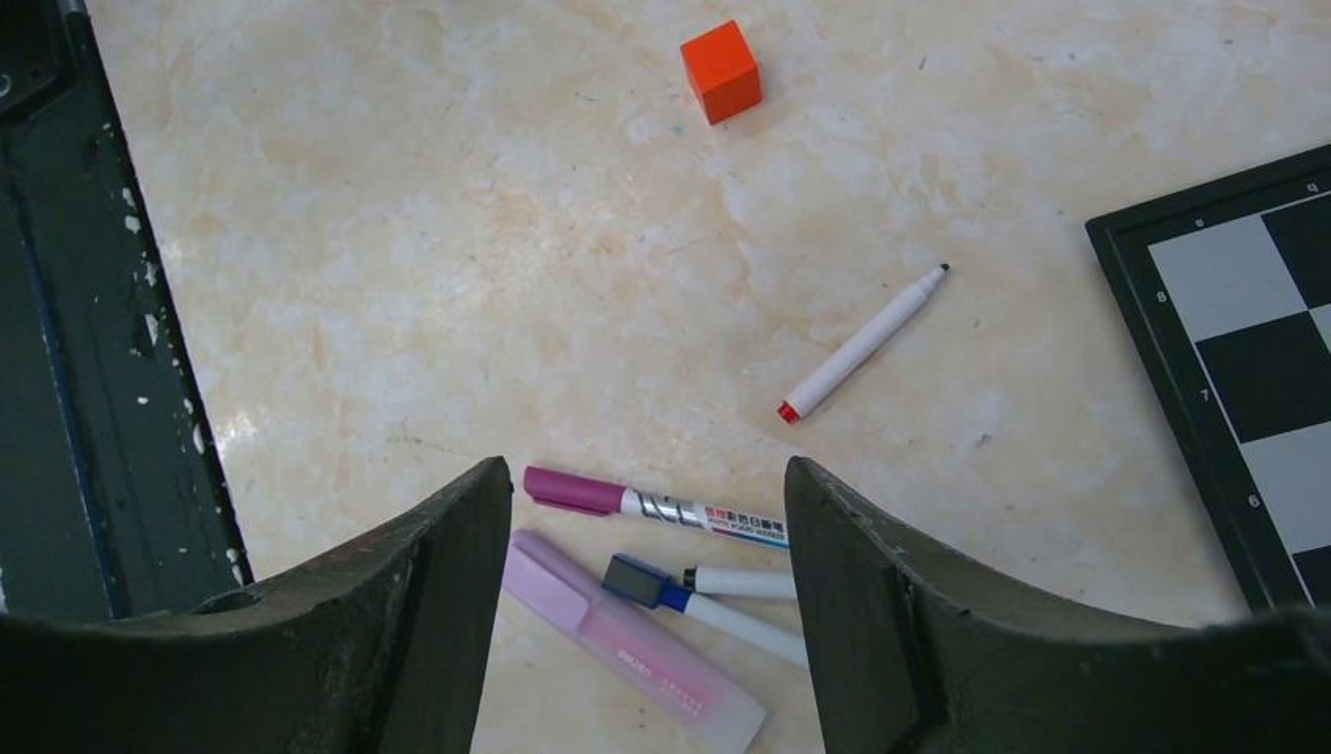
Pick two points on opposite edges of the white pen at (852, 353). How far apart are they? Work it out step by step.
Actual size ≈ 8.6 cm
Edge pixels: (783, 418), (947, 265)
Apparent size = √((947 − 783)² + (418 − 265)²) = 224 px
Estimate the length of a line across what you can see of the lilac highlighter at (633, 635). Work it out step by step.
Actual size ≈ 2.2 cm
Edge pixels: (610, 666), (647, 618)
Apparent size = √((647 − 610)² + (666 − 618)²) = 61 px
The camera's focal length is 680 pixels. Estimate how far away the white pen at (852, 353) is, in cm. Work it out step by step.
Depth = focal length × actual size / apparent size = 680 × 8.6 / 224 = 26.1 cm
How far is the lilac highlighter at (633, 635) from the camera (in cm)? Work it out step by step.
Depth = focal length × actual size / apparent size = 680 × 2.2 / 61 = 24.5 cm
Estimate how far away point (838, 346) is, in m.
0.27
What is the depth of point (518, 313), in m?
0.30
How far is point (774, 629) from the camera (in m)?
0.25
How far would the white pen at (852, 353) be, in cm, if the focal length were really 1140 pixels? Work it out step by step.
Depth = focal length × actual size / apparent size = 1140 × 8.6 / 224 = 43.8 cm
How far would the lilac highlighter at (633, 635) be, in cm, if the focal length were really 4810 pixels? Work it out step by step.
Depth = focal length × actual size / apparent size = 4810 × 2.2 / 61 = 173.5 cm
